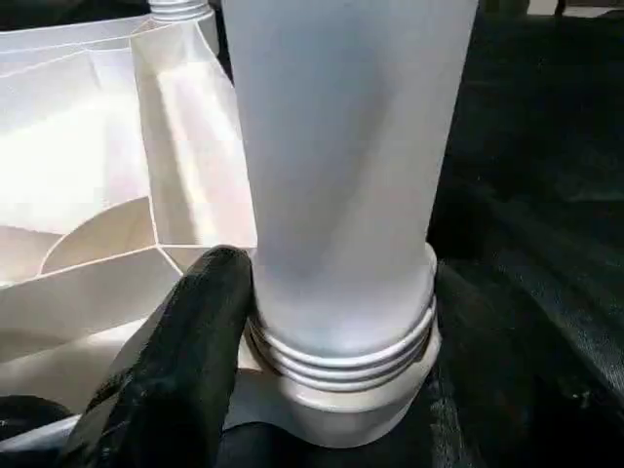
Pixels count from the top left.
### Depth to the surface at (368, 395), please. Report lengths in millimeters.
76 millimeters or so.

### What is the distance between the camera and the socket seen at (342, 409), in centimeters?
7.6 centimeters from the camera.

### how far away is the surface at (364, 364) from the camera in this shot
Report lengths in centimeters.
The depth is 7.3 centimeters.

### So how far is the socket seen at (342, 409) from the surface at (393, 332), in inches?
Roughly 0.7 inches.

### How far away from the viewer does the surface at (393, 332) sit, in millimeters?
Maybe 73 millimeters.

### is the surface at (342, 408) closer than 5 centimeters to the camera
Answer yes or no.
no

